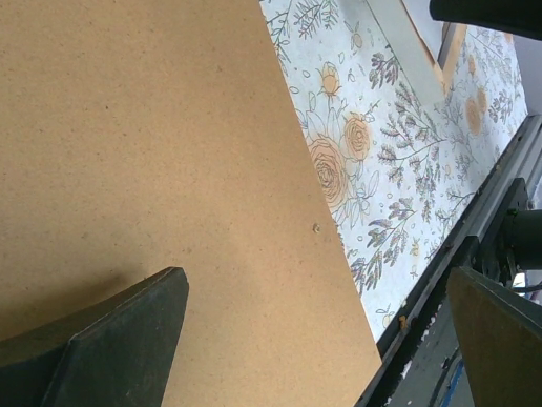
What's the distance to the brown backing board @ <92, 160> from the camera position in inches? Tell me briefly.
5.7 inches, roughly.
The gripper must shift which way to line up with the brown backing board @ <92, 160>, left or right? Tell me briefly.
That's left.
